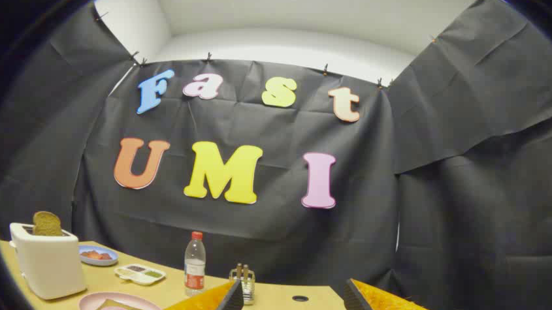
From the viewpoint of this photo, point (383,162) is 103.9cm away.
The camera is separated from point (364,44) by 186.2cm.
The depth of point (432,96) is 79.8cm.
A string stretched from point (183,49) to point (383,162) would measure 207.4cm.
